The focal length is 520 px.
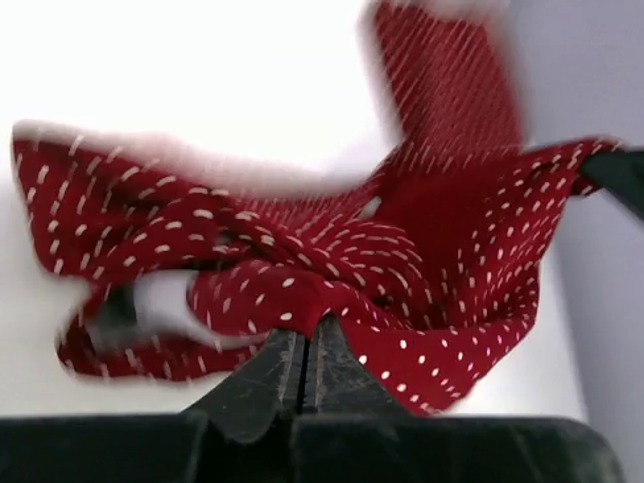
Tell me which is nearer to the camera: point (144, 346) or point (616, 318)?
point (144, 346)

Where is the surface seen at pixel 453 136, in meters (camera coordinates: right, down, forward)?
(0.160, -0.127, 0.631)

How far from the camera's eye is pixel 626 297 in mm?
726

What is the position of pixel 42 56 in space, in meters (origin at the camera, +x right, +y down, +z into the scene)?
(-0.187, -0.124, 0.351)

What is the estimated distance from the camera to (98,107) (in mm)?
369

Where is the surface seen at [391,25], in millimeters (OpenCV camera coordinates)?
(77, -239, 579)

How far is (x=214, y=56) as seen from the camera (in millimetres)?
434

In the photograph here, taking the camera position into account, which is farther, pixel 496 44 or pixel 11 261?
pixel 496 44

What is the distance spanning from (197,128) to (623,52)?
60.6 centimetres

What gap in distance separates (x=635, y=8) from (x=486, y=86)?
22.0 centimetres

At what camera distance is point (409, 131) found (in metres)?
0.568

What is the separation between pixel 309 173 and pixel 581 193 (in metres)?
0.229

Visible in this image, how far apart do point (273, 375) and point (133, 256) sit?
0.178 meters

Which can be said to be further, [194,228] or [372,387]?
[194,228]

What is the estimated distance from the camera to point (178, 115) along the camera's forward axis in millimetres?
406

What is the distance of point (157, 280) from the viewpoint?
0.258 m

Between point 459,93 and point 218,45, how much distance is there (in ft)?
1.087

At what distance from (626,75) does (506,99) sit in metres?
0.161

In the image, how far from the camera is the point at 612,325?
74.2 cm

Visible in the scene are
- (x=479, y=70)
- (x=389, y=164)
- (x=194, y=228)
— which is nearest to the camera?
(x=194, y=228)

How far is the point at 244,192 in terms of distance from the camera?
432 millimetres

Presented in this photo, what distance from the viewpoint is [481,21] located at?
2.316ft

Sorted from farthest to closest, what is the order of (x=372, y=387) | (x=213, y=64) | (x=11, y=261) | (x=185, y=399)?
(x=213, y=64)
(x=185, y=399)
(x=11, y=261)
(x=372, y=387)
